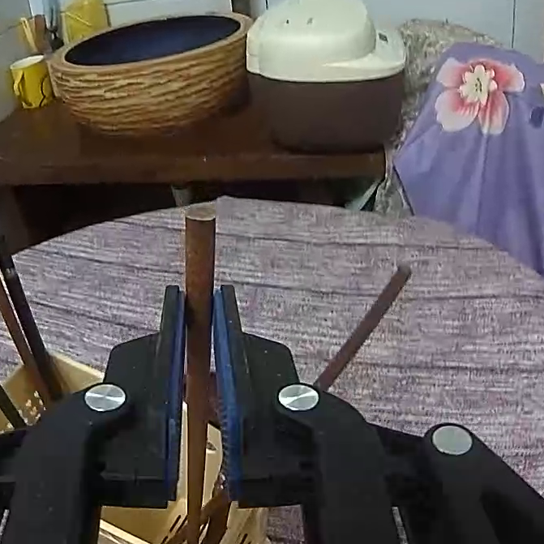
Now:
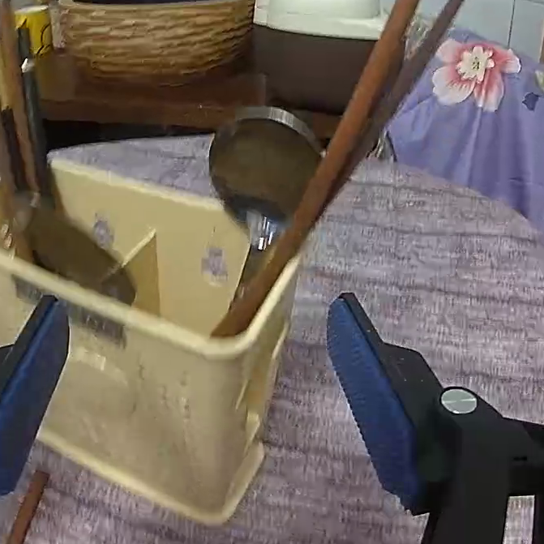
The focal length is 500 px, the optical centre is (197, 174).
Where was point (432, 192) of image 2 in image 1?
[436, 248]
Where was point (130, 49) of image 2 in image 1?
[127, 108]
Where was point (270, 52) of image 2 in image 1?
[267, 100]
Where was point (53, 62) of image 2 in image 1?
[57, 116]
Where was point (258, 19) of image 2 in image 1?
[251, 66]
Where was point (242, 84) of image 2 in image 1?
[242, 126]
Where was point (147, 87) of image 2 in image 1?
[150, 142]
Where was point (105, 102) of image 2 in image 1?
[110, 164]
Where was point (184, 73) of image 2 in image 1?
[185, 123]
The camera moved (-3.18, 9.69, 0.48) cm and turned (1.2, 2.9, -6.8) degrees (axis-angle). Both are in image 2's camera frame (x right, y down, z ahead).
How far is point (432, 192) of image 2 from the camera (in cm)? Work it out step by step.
Same point in image 1: (436, 248)
Lens distortion: too large to triangulate
Depth by eye ≈ 48.9 cm
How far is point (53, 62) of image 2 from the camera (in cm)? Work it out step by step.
Same point in image 1: (57, 116)
Lens distortion: too large to triangulate
Depth by eye ≈ 101.1 cm
